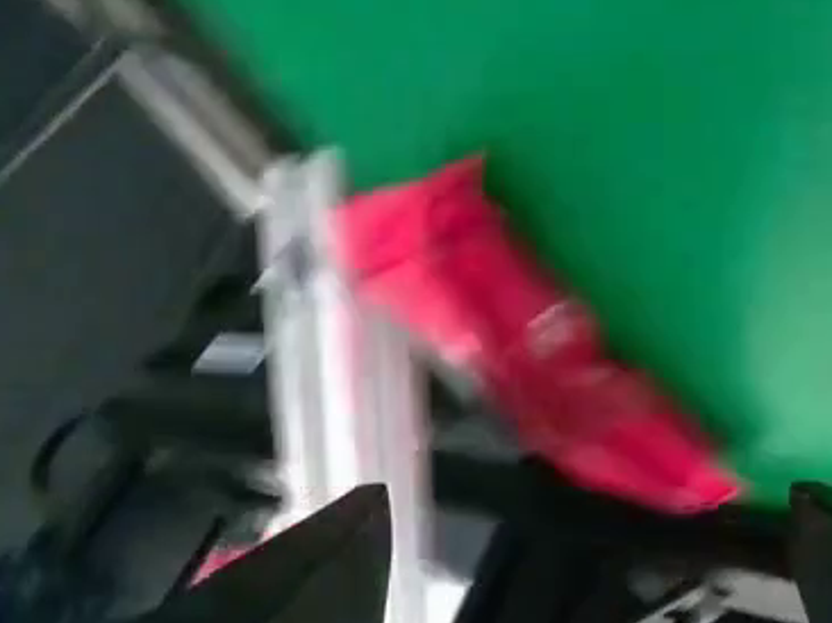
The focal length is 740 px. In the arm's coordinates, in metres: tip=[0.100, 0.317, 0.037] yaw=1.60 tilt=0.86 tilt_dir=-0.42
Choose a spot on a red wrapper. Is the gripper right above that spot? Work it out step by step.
Red wrapper: pixel (530, 364)
Where the gripper would land: (685, 340)
Error right in the picture ≈ -0.022 m
Error up in the picture ≈ -0.003 m
Picture right, in the arm's axes = (cos(yaw), sin(yaw)) = (cos(1.60), sin(1.60)) = (-0.029, 1.000)
Picture up, in the arm's axes = (-sin(yaw), cos(yaw)) = (-1.000, -0.029)
Move = error right × picture right + error up × picture up = -0.022 × (-0.029, 1.000) + (-0.003) × (-1.000, -0.029) = (0.004, -0.022) m
Goal = tip + move = (0.100, 0.317) + (0.004, -0.022) = (0.104, 0.295) m
Length of the move = √(0.004² + (-0.022)²) = 0.022 m
Lined up (within 0.02 m)? 0.022 ≥ 0.02, so no
